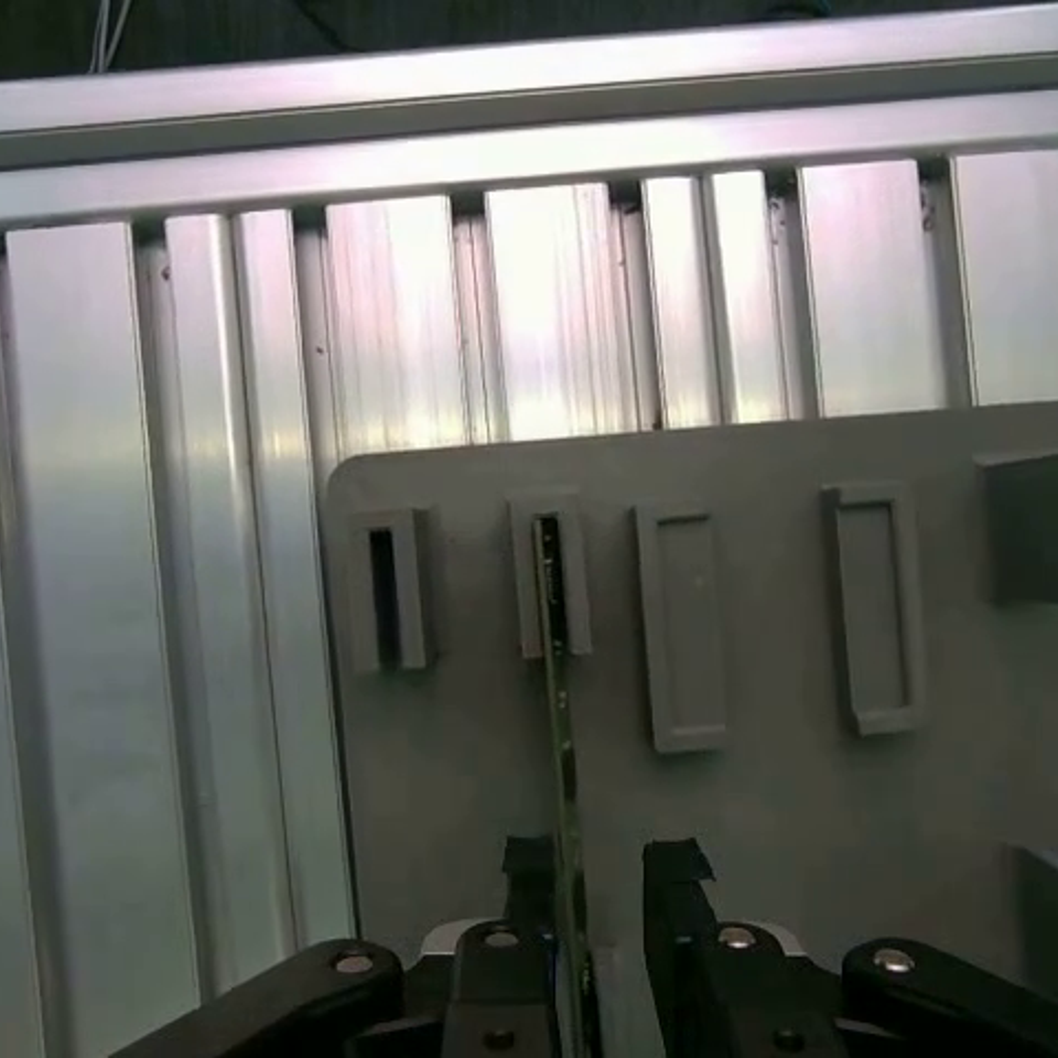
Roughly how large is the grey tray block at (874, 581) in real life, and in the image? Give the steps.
Physical span: about 5.7 cm
Edges: (866, 485), (887, 733)
Span in the image = sqrt((887 - 866)^2 + (733 - 485)^2) = 249 px
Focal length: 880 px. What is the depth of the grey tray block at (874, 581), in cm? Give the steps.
Depth = focal length * physical span / span in the image = 880 * 5.7 / 249 = 20.1 cm
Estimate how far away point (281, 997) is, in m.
0.102
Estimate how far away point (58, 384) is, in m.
0.215
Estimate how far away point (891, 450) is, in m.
0.211
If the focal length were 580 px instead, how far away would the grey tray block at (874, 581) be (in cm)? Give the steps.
Depth = focal length * physical span / span in the image = 580 * 5.7 / 249 = 13.3 cm
